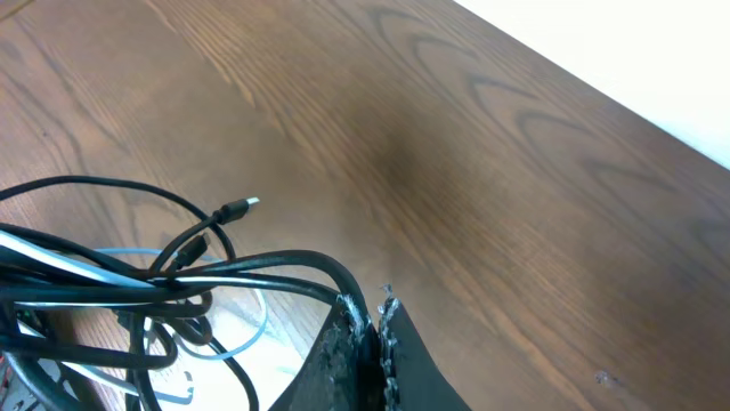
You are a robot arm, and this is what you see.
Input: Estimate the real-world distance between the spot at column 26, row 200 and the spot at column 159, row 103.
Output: Approximately 9.3 inches.
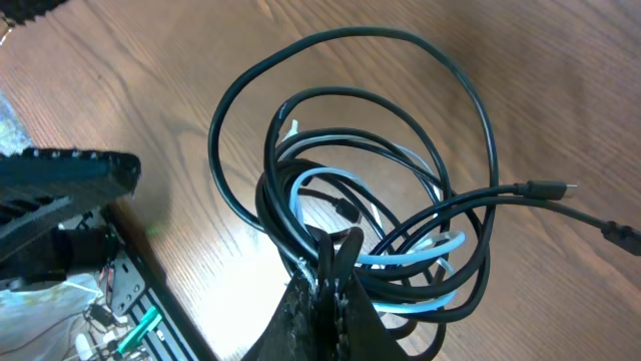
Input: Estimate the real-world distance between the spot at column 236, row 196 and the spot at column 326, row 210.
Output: Approximately 5.1 inches.
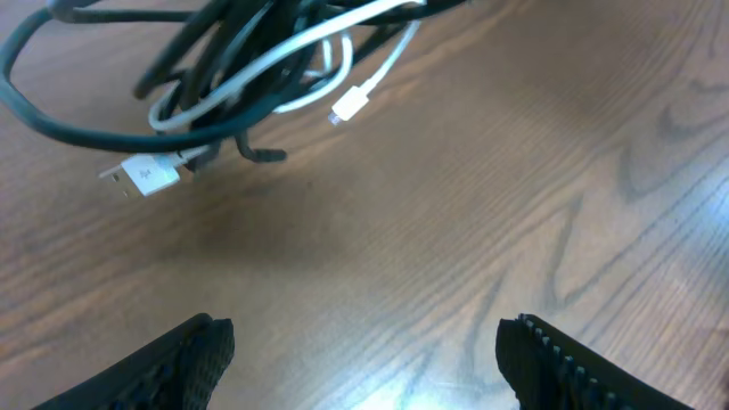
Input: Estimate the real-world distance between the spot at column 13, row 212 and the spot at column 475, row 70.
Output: Approximately 16.4 inches.
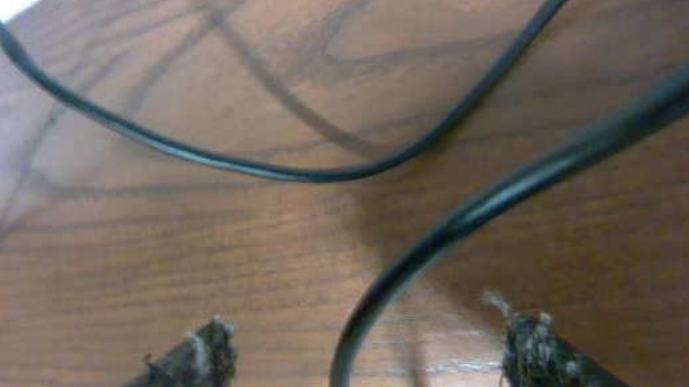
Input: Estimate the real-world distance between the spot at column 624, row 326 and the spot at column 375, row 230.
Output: Approximately 3.0 inches.
